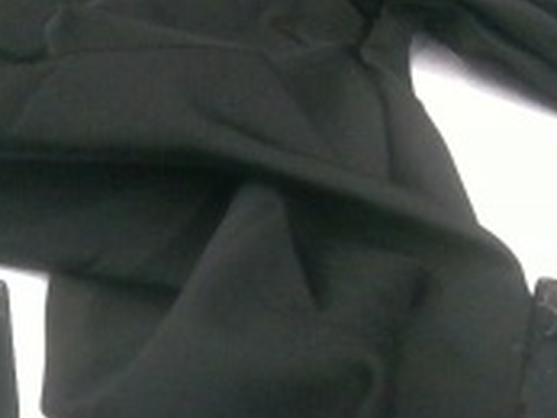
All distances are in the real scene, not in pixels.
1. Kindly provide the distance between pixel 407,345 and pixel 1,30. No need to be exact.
Around 140mm.
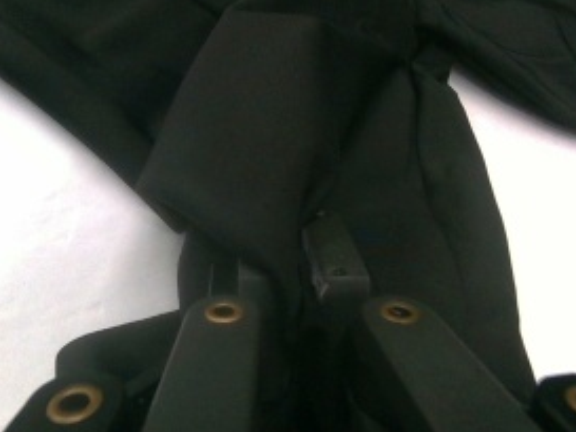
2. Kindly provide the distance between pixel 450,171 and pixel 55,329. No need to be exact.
Around 142mm.
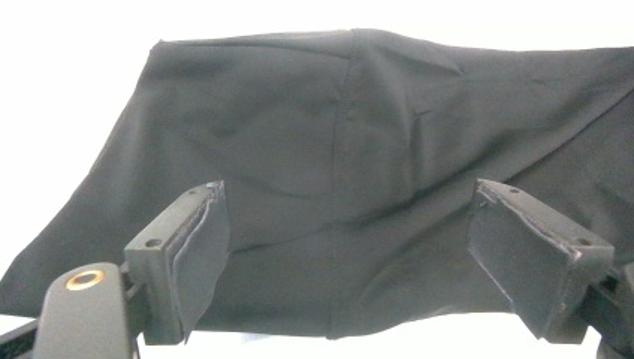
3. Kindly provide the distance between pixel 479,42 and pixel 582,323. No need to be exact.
Around 246mm.
